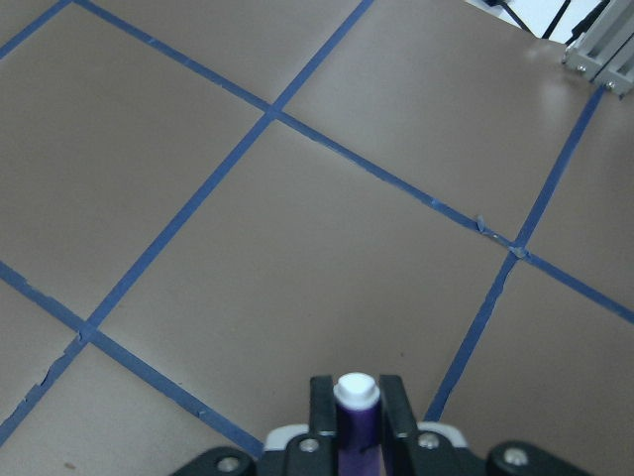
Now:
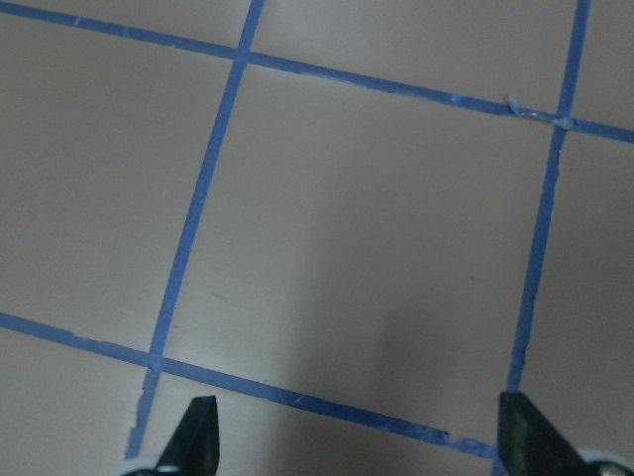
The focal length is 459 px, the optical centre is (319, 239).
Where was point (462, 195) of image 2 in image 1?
[415, 281]
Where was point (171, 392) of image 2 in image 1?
[89, 364]
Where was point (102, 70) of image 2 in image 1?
[155, 82]
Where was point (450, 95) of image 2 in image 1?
[431, 198]
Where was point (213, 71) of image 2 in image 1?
[245, 115]
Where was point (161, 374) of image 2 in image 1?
[88, 344]
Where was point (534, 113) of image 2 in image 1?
[495, 235]
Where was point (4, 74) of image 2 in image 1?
[74, 57]
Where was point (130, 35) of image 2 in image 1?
[189, 65]
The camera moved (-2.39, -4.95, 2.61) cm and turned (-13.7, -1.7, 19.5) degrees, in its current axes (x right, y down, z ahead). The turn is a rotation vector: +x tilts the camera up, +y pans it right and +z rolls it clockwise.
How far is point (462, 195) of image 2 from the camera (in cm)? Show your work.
Same point in image 1: (415, 281)
Lens distortion: small
Corrected for the turn = (415, 281) rotated by (13.7, 1.7, -19.5) degrees = (421, 135)
Shift in y = 135 - 195 = -60 px
Pixels from centre = 135 - 239 = -104 px
Depth = (focal length · move down - pixels from centre · move ahead) / shift = (459 · (-4.95) - (-104) · 2.61) / (-60) = (-2272.05 - (-271.44)) / (-60) = -2000.61 / (-60) = 33.3 cm
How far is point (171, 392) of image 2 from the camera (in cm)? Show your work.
Same point in image 1: (89, 364)
Lens distortion: small
Corrected for the turn = (89, 364) rotated by (13.7, 1.7, -19.5) degrees = (150, 315)
Shift in y = 315 - 392 = -77 px
Pixels from centre = 315 - 239 = 76 px
Depth = (focal length · move down - pixels from centre · move ahead) / shift = (459 · (-4.95) - 76 · 2.61) / (-77) = (-2272.05 - 198.36) / (-77) = -2470.41 / (-77) = 32.1 cm
